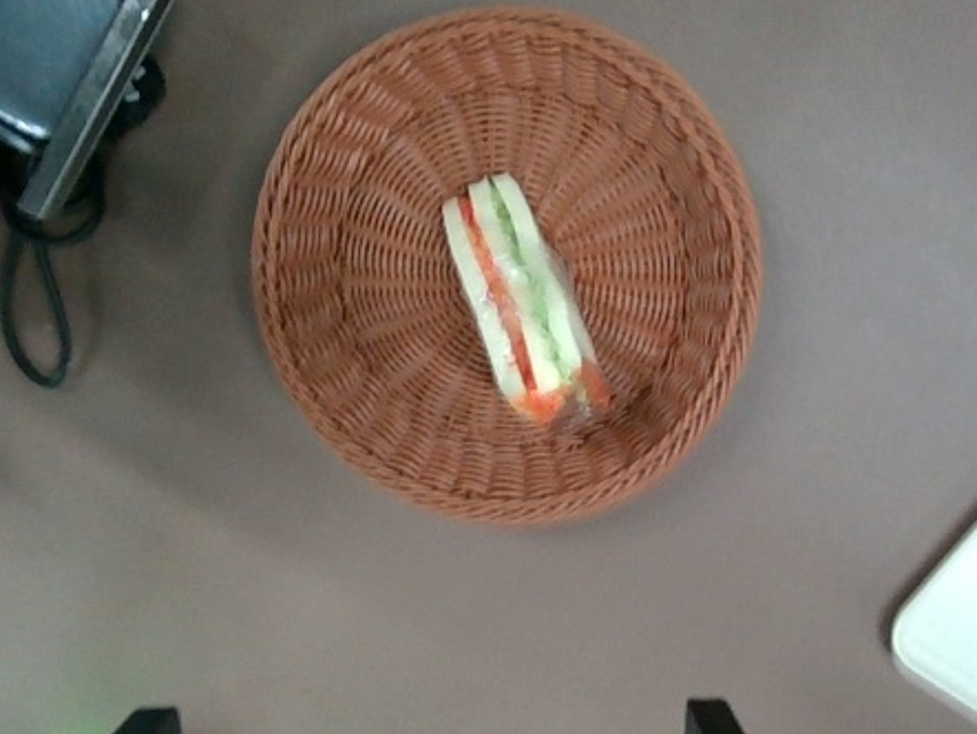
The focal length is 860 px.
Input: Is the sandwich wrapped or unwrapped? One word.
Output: Wrapped
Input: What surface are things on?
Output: They are on a plain, greyish-brown flat surface.
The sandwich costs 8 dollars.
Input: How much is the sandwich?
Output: 8 dollars
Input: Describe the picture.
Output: A wrapped sandwich lies in a round brown wicker basket on a greyish-brown surface, with a dark object and cord at the upper left and part of a white object at the lower right.
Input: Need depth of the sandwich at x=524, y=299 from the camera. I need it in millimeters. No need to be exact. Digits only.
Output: 455
